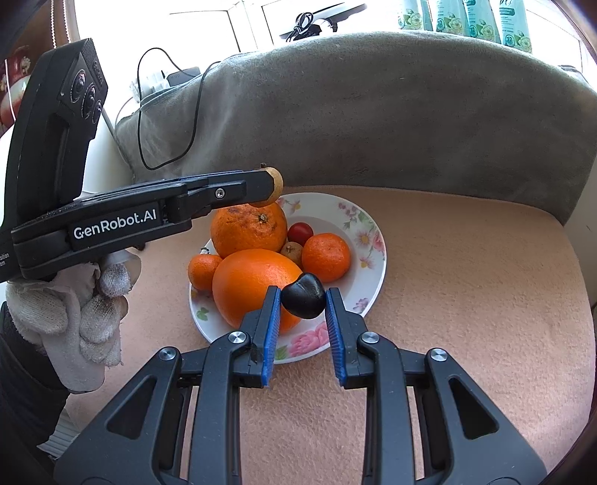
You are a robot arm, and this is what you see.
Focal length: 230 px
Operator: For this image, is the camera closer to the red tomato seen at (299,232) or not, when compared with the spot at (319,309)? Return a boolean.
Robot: False
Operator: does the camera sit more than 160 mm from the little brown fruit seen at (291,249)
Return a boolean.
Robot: True
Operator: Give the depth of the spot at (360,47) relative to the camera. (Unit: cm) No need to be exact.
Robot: 14 cm from the camera.
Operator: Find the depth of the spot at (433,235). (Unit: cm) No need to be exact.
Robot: Maybe 20 cm.
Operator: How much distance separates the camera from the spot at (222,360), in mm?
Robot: Its depth is about 63 mm.
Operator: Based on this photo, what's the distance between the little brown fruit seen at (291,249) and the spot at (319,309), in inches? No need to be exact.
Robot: Just about 4 in.
